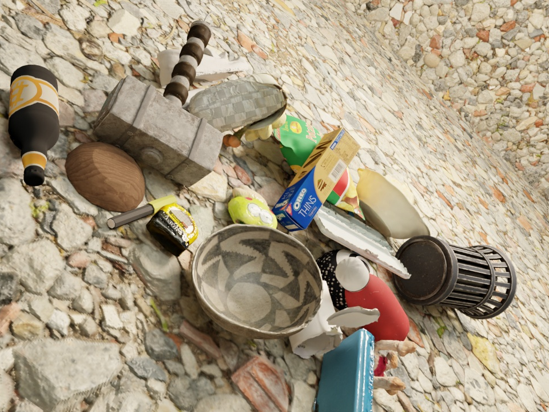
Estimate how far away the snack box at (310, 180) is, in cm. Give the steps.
Edges: (348, 133), (283, 226)
Actual size across the line of sight ≈ 20.6 cm
Size in pixels = sqrt((348 - 283)^2 + (226 - 133)^2) = 113 px
Focal length ≈ 520 px
Depth = focal length * actual size / size in pixels = 520 * 20.6 / 113 = 94.8 cm
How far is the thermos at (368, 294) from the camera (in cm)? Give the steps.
Edges: (341, 260), (403, 340)
Actual size across the line of sight ≈ 15.9 cm
Size in pixels = sqrt((403 - 341)^2 + (340 - 260)^2) = 101 px
Depth = focal length * actual size / size in pixels = 520 * 15.9 / 101 = 81.9 cm
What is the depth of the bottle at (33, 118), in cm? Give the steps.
Edges: (33, 64), (33, 186)
Actual size across the line of sight ≈ 15.2 cm
Size in pixels = 186 - 64 = 122 px
Depth = focal length * actual size / size in pixels = 520 * 15.2 / 122 = 64.8 cm
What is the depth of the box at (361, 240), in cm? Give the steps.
Edges: (313, 219), (410, 274)
Actual size across the line of sight ≈ 21.1 cm
Size in pixels = sqrt((410 - 313)^2 + (274 - 219)^2) = 112 px
Depth = focal length * actual size / size in pixels = 520 * 21.1 / 112 = 98.0 cm
